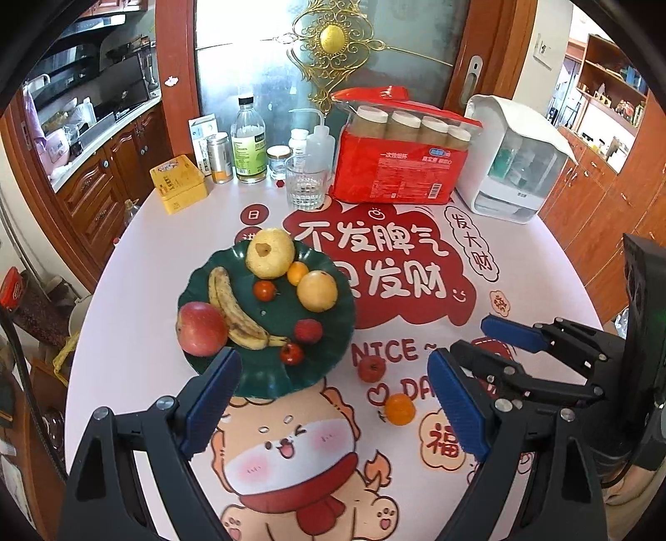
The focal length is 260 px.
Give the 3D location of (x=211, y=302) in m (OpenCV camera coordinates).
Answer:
(-0.155, 0.026, 0.305)

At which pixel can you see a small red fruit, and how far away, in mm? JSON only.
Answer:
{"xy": [372, 369], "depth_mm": 286}

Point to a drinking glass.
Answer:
(306, 188)

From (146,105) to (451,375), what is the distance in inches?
82.19

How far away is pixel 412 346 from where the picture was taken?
338 millimetres

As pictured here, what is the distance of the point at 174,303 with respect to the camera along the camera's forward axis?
0.336 meters

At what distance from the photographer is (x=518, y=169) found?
0.439 metres

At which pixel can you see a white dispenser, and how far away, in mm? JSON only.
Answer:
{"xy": [512, 162], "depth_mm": 437}

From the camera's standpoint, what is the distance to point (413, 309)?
1.222ft

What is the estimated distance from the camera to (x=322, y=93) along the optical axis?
47.7 cm

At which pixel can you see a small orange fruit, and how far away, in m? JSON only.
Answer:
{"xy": [399, 408], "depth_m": 0.253}

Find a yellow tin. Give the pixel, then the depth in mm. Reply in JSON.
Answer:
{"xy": [178, 183], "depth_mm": 438}

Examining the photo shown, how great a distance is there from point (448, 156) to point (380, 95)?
184 millimetres

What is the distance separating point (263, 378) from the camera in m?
0.277

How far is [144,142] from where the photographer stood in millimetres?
1199

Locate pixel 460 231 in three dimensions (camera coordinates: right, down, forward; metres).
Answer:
(0.281, -0.112, 0.502)

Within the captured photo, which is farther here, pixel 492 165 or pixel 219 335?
pixel 492 165

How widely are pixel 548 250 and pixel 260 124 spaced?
0.800 meters

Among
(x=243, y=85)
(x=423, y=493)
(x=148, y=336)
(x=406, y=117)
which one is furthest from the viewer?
(x=243, y=85)

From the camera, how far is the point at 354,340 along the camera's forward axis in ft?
1.100

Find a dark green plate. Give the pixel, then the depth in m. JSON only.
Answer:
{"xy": [320, 360], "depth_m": 0.296}

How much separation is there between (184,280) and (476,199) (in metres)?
0.638
